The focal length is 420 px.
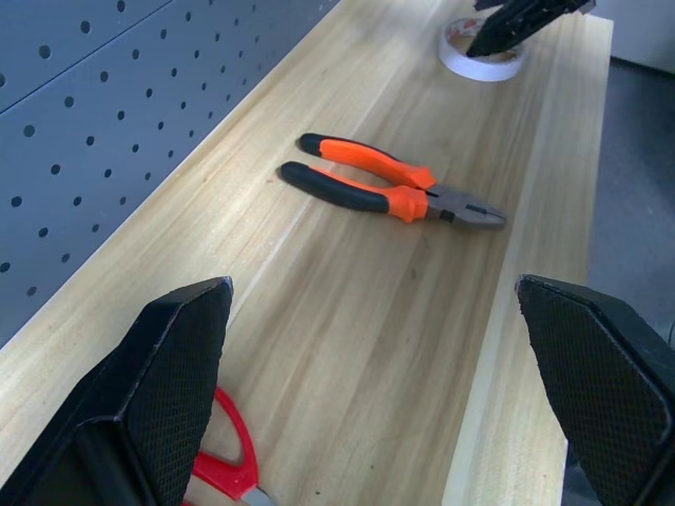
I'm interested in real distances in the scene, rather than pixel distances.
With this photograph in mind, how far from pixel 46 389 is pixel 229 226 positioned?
140 millimetres

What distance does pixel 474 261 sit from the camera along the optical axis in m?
0.287

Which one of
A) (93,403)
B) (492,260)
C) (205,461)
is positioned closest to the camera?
(93,403)

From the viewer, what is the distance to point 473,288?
0.907 feet

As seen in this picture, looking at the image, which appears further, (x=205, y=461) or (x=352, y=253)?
(x=352, y=253)

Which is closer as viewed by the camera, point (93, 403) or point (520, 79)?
point (93, 403)

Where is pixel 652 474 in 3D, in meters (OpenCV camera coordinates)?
(0.047, 0.033, 0.061)

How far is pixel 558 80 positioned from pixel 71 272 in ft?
1.486

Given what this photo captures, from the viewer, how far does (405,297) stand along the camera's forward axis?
10.58 inches

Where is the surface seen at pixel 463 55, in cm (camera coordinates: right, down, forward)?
(11.9, -18.8, 38.9)

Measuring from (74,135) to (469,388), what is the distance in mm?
259

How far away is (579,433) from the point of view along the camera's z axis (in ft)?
0.252

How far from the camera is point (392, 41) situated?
42.3 cm

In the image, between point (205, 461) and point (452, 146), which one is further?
point (452, 146)

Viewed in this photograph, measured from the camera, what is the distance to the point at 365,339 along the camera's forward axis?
251 mm

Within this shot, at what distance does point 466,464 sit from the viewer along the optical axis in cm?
21.9

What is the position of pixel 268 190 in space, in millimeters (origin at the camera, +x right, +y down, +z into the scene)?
(-50, -47, 307)

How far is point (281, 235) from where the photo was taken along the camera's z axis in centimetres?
28.6

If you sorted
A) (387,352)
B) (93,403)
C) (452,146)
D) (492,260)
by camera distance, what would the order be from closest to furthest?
(93,403) < (387,352) < (492,260) < (452,146)

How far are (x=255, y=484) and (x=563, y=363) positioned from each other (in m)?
0.173

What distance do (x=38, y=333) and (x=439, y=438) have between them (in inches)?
9.22

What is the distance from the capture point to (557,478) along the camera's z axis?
0.708 ft

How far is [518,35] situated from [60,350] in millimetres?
421
